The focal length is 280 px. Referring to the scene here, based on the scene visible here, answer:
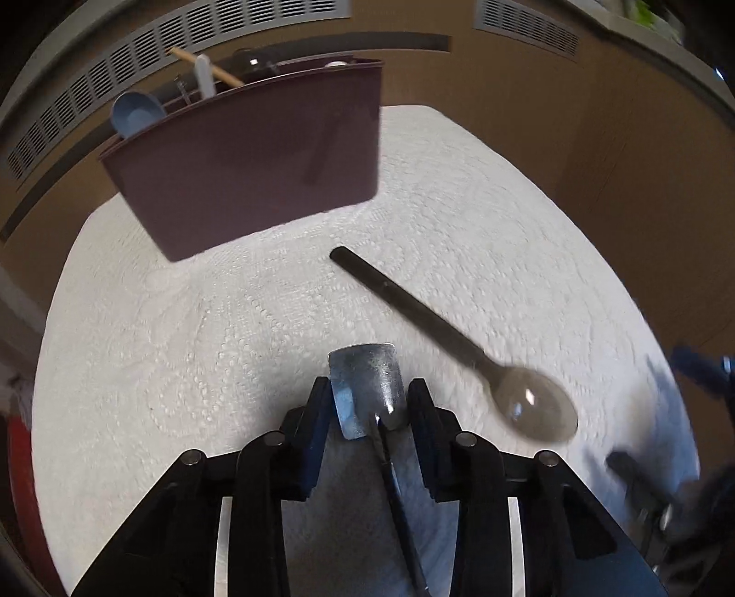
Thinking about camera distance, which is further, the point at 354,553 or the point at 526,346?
the point at 526,346

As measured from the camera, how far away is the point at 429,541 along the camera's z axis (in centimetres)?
8.9

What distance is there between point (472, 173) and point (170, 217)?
0.249 meters

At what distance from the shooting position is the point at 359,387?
4.52 inches

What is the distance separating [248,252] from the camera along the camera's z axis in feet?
0.585

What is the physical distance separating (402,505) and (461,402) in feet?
0.181

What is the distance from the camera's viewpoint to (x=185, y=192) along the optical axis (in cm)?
13.9

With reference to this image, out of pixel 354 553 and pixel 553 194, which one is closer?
pixel 354 553

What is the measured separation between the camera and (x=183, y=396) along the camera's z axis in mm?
127

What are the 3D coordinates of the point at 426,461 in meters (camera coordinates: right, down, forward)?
(0.018, 0.048, 0.079)

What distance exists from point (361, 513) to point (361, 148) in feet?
0.665

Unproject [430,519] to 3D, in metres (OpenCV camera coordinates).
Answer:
(0.027, 0.090, 0.095)

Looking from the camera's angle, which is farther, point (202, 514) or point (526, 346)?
point (526, 346)

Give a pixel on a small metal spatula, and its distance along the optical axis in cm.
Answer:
(368, 391), 11.4 cm

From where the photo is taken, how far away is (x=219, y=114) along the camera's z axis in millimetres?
109

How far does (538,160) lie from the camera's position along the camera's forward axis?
0.504 meters

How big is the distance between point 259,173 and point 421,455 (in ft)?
0.565

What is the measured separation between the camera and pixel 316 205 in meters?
0.189
